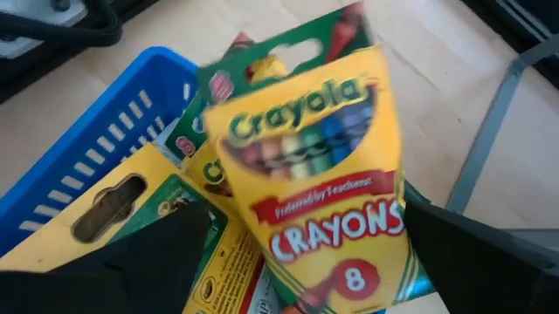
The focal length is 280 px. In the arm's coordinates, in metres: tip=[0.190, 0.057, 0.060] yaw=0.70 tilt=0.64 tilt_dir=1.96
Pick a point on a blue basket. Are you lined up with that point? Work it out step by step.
Blue basket: pixel (146, 98)
Where the gripper would land if lowered vertically: (270, 219)
Gap right in the image ≈ -0.072 m
Gap up in the image ≈ 0.057 m
Image right, in the arm's axes = (cos(yaw), sin(yaw)) = (cos(0.70), sin(0.70)) = (0.765, 0.644)
Image up, in the arm's axes = (-sin(yaw), cos(yaw)) = (-0.644, 0.765)
Move = gap right × image right + gap up × image up = -0.072 × (0.765, 0.644) + 0.057 × (-0.644, 0.765) = (-0.092, -0.003) m
Goal = tip + move = (0.190, 0.057) + (-0.092, -0.003) = (0.098, 0.054) m
Length of the move = √((-0.092)² + (-0.003)²) = 0.092 m
Lined up (within 0.02 m)? 0.092 ≥ 0.02, so no
